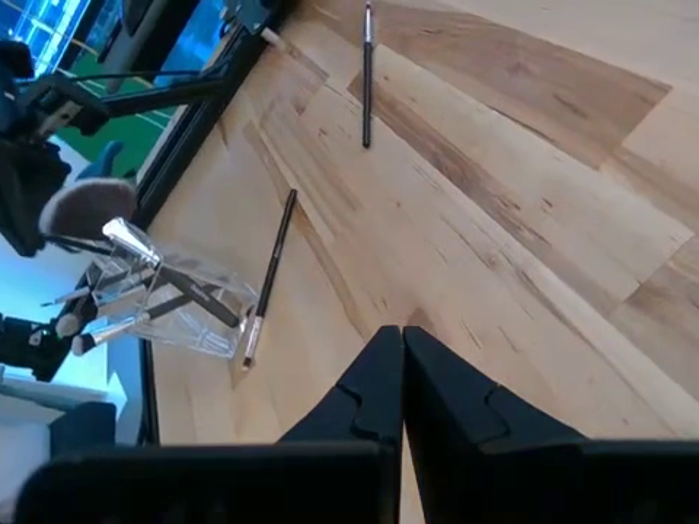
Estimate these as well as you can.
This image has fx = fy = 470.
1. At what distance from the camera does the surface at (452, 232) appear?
approximately 9.7 inches
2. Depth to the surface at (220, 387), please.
approximately 14.1 inches
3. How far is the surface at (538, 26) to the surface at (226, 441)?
approximately 12.8 inches
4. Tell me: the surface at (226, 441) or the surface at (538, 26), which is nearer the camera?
the surface at (538, 26)
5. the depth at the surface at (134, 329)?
approximately 12.3 inches
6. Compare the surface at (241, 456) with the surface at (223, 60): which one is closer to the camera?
the surface at (241, 456)
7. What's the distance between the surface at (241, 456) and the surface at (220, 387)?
approximately 13.6 inches
